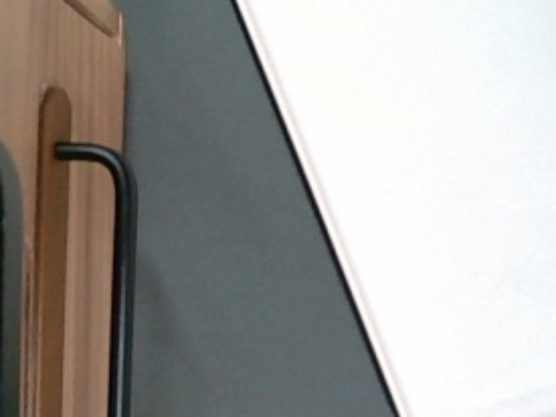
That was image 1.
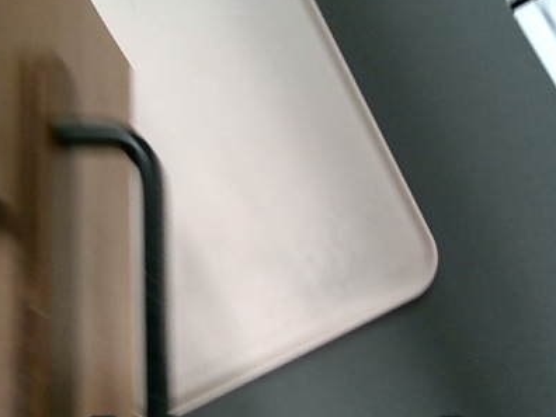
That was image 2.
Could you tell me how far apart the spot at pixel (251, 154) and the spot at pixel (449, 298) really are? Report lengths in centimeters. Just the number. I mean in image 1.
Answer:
12.8
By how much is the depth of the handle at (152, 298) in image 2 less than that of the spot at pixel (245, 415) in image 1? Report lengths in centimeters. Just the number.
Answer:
23.7
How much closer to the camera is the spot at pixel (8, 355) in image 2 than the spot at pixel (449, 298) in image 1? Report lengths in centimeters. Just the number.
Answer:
27.4
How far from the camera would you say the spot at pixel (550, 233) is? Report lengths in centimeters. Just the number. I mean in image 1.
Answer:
42.1
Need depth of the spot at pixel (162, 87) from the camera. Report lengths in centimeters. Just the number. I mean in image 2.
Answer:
44.8
